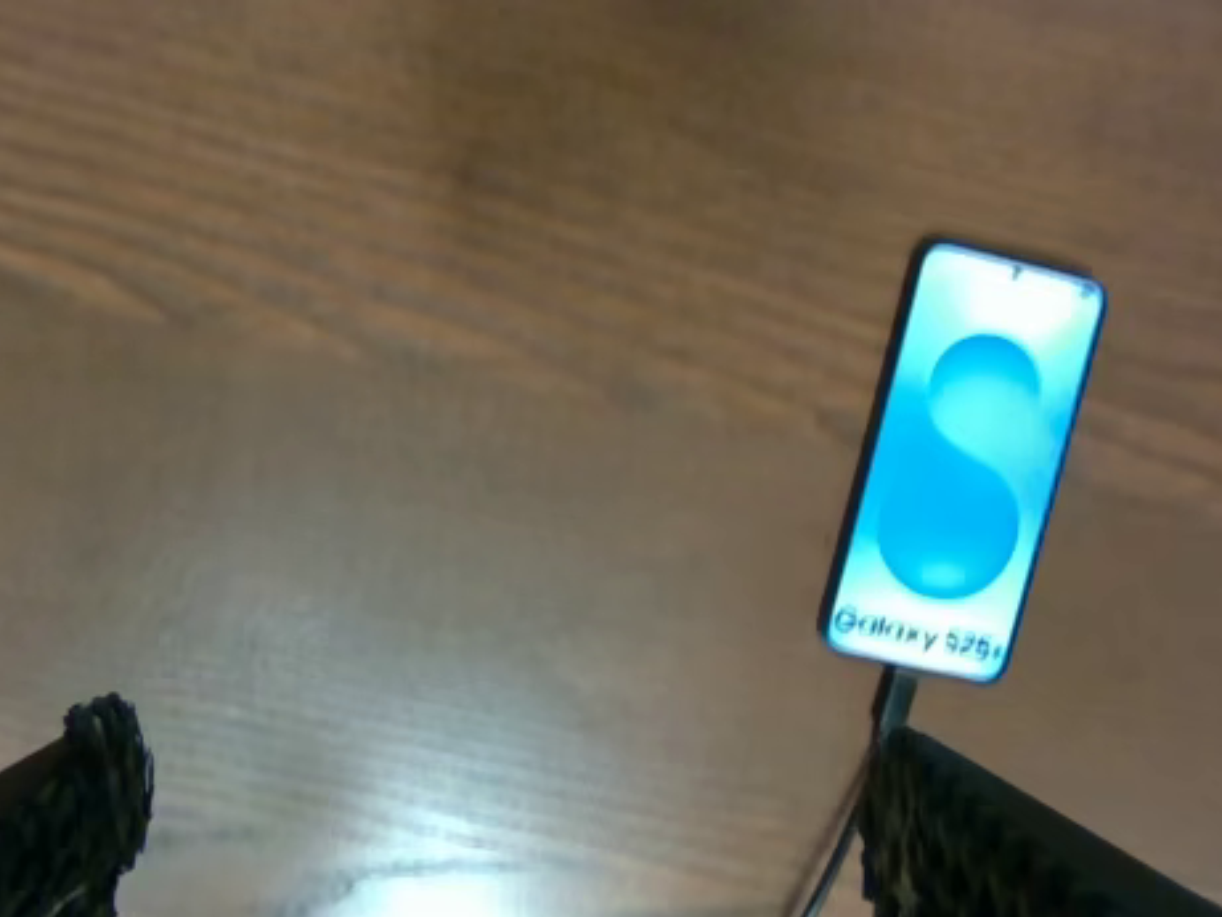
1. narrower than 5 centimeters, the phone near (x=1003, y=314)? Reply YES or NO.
NO.
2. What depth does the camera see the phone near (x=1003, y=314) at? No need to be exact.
About 32 centimeters.
